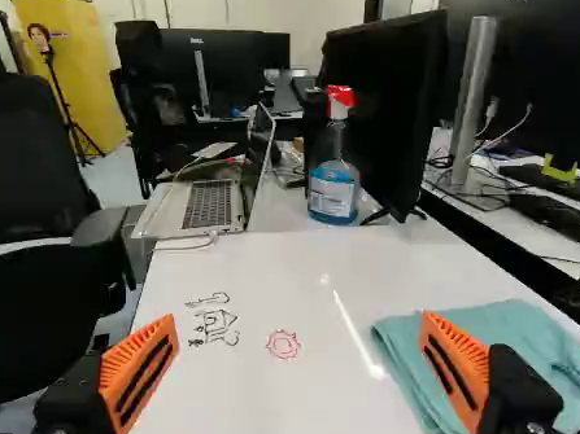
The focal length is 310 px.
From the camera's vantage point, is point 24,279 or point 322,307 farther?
point 24,279

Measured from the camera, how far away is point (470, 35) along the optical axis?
724 mm

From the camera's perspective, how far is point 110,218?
746mm

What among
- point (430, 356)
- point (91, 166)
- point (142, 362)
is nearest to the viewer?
point (142, 362)

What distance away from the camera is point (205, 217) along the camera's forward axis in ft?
2.257

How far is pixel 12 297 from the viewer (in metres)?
0.730

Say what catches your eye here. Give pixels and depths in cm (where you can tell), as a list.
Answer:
- red drawing (283, 343): 37.7 cm
- green towel (520, 351)
- spray bottle (332, 178): 64.1 cm
- black drawing (217, 325): 40.7 cm

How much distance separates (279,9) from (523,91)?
5.494 meters

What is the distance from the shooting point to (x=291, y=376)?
0.334 meters

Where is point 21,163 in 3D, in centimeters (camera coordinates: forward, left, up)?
(75.7, 63.2, 12.3)

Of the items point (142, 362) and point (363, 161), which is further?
point (363, 161)

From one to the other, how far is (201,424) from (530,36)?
0.905 metres

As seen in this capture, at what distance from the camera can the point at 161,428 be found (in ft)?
0.919

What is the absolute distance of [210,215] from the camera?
27.32 inches

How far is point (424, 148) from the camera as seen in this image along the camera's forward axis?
556mm

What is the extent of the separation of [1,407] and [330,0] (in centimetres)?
612.8

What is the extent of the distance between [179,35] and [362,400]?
208.7cm

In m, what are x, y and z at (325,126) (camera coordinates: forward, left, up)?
(0.684, -0.075, 0.191)
